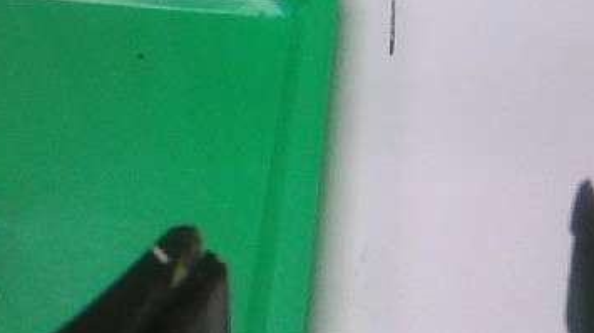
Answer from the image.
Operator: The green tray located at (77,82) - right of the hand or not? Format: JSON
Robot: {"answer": false}
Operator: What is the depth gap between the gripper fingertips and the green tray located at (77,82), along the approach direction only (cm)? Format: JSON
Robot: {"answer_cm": 26.2}
